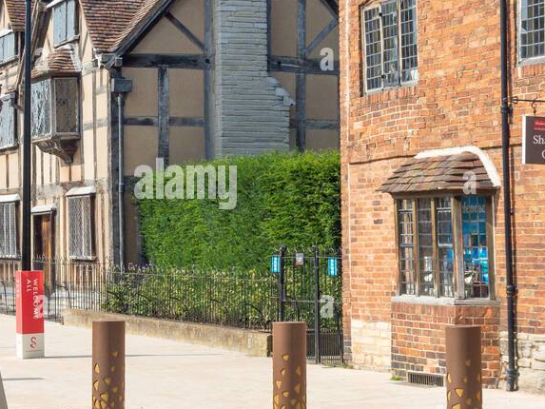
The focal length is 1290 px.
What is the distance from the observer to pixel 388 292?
18588mm

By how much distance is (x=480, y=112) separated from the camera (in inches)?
665

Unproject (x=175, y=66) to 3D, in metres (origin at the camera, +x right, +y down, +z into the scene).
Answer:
(-2.24, -3.19, 29.65)

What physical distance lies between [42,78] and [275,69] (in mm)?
5705

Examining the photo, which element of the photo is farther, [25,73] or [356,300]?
[25,73]

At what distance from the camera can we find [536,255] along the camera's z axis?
16.1 m

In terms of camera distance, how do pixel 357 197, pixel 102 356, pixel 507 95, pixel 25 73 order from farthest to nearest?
1. pixel 25 73
2. pixel 357 197
3. pixel 507 95
4. pixel 102 356

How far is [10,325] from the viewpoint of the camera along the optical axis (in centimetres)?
2692

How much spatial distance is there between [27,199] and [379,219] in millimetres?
6086

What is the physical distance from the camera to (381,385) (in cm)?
1710

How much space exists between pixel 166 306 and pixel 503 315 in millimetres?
9324

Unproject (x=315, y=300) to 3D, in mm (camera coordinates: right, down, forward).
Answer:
(660, 1483, 19988)

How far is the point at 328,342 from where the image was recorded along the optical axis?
20743 mm

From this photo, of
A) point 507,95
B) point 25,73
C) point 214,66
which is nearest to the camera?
point 507,95

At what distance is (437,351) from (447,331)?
21.5 ft

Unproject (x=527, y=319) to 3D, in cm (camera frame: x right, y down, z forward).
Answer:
(318, 143, 1629)

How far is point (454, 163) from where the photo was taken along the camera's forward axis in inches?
669

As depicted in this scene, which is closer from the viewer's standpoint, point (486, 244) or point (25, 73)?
point (486, 244)

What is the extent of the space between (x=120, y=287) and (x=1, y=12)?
1312cm

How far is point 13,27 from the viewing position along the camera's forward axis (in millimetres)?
34730

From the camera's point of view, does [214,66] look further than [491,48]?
Yes

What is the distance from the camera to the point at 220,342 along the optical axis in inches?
854

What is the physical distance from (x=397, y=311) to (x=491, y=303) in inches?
64.4
